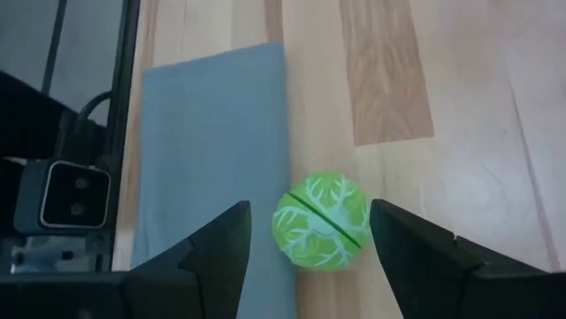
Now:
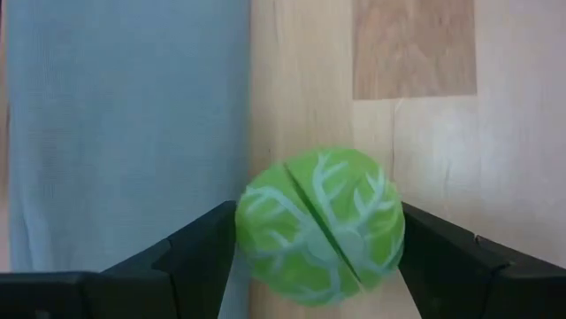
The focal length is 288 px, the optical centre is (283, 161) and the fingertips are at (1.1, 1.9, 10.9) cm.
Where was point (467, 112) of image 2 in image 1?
[430, 148]
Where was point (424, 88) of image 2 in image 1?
[400, 135]
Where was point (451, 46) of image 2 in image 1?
[414, 107]
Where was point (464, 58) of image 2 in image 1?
[424, 114]
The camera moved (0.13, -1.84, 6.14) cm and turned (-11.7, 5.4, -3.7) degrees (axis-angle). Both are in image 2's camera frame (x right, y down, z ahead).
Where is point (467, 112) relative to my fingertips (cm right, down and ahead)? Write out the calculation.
Match in image 1: (430, 148)
Lens distortion: small
Without the rotation = (430, 148) rotated by (11.7, -5.4, 3.7) degrees = (403, 98)
Parallax in x = 403 − 467 = -64 px
Pixels from centre = 403 − 283 = 120 px
Depth = (focal length × move right − pixels from centre × move ahead) ÷ parallax = (288 × 0.13 − 120 × 6.14) ÷ (-64) = (37.44 − 736.8) ÷ (-64) = -699.36 ÷ (-64) = 10.9 cm
Right of the camera = (x − centre x) × depth ÷ focal length = (467 − 283) × 10.9 ÷ 288 = 7.0 cm
Down from the camera = (y − centre y) × depth ÷ focal length = (112 − 161) × 10.9 ÷ 288 = -1.9 cm
From the fingertips = (right, down, depth) − fingertips = (7.0, -1.9, 10.9) − (1.1, 1.9, 10.9) = (5.9, -3.8, 0.0) cm
Between the fingers? no
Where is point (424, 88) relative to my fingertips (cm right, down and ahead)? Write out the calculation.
Match in image 1: (400, 135)
Lens distortion: small
Without the rotation = (400, 135) rotated by (11.7, -5.4, 3.7) degrees = (376, 83)
Parallax in x = 376 − 424 = -48 px
Pixels from centre = 376 − 283 = 93 px
Depth = (focal length × move right − pixels from centre × move ahead) ÷ parallax = (288 × 0.13 − 93 × 6.14) ÷ (-48) = (37.44 − 571.02) ÷ (-48) = -533.58 ÷ (-48) = 11.1 cm
Right of the camera = (x − centre x) × depth ÷ focal length = (424 − 283) × 11.1 ÷ 288 = 5.4 cm
Down from the camera = (y − centre y) × depth ÷ focal length = (88 − 161) × 11.1 ÷ 288 = -2.8 cm
From the fingertips = (right, down, depth) − fingertips = (5.4, -2.8, 11.1) − (1.1, 1.9, 10.9) = (4.3, -4.7, 0.2) cm
Between the fingers? no
